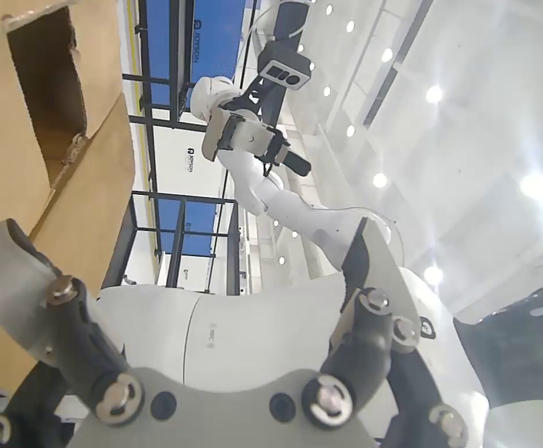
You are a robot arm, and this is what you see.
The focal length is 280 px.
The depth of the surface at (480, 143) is 169 in.
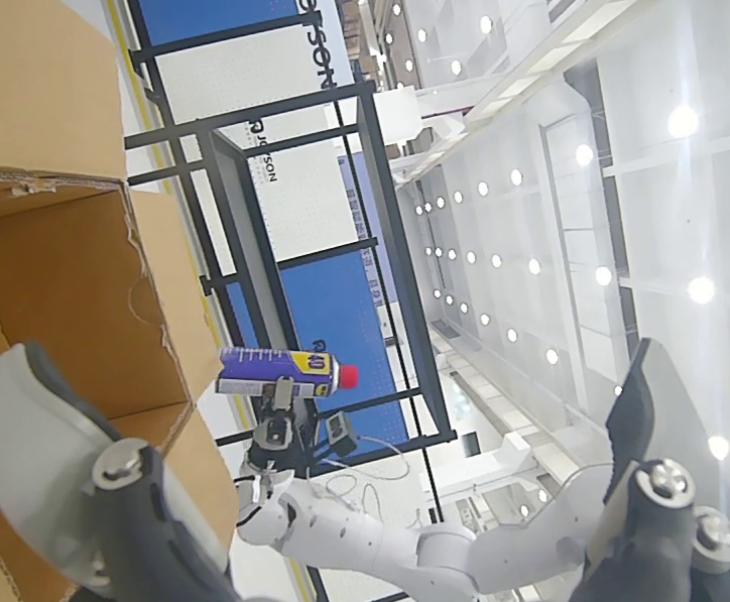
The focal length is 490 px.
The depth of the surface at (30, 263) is 19 in.
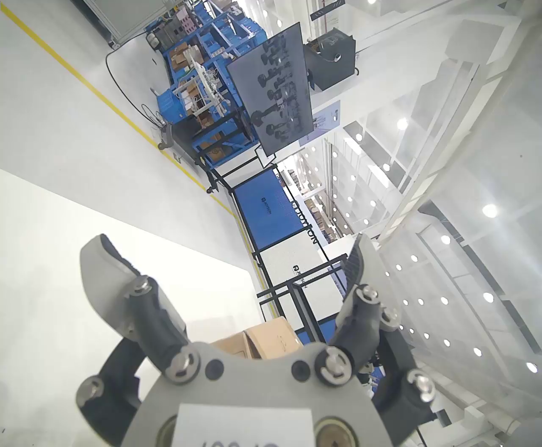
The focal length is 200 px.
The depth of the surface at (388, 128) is 179 in.
